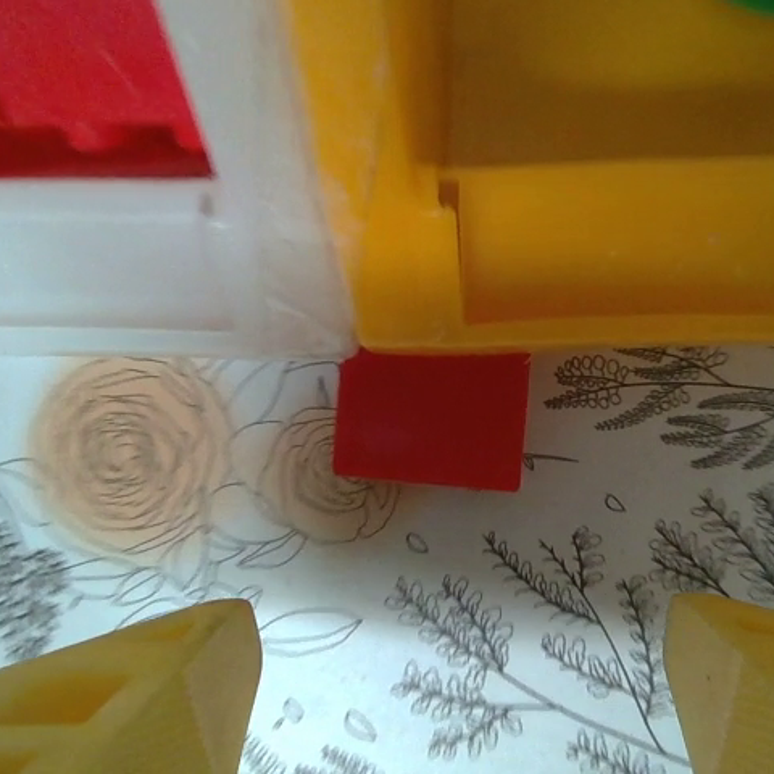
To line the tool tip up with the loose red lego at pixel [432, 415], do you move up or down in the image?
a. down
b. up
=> b
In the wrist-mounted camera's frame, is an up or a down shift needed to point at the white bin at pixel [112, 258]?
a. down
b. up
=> b
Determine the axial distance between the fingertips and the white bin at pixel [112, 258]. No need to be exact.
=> 11 mm
